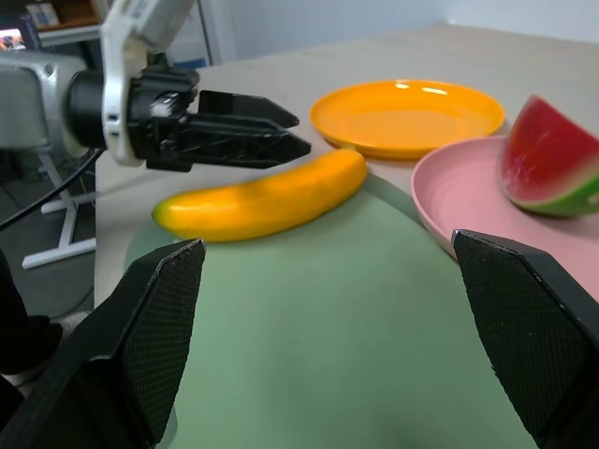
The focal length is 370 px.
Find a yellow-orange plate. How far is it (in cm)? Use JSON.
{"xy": [442, 117], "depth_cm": 39.4}
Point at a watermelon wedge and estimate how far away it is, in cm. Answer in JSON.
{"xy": [549, 158], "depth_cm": 23.4}
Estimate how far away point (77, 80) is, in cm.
22.0
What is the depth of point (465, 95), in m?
0.411
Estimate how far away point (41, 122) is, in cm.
21.7
